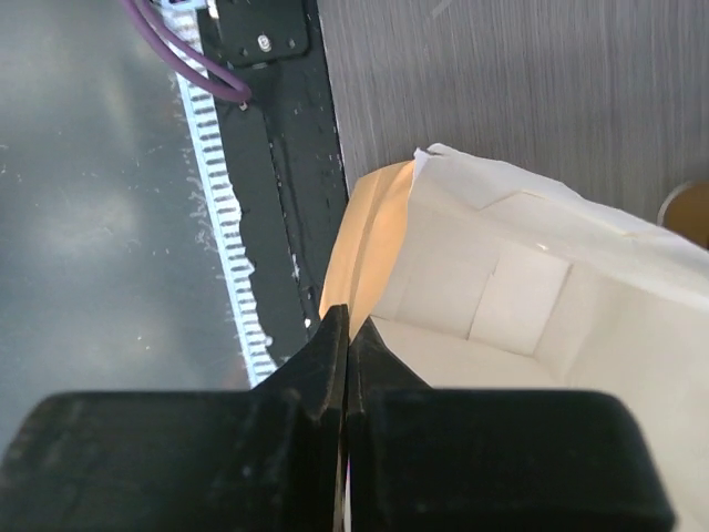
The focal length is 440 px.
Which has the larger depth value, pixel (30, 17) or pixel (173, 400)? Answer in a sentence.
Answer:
From the camera's viewpoint, the farther of pixel (30, 17) and pixel (173, 400) is pixel (30, 17).
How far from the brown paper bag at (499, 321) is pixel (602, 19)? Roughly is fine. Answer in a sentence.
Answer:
A string stretched from pixel (602, 19) to the brown paper bag at (499, 321) would measure 26 centimeters.
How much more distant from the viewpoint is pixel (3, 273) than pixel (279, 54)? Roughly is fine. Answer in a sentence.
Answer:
The depth of pixel (3, 273) minus the depth of pixel (279, 54) comes out to 7 centimeters.
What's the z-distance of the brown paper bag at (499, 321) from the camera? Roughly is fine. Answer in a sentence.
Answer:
From the lens, the brown paper bag at (499, 321) is about 39 centimeters away.
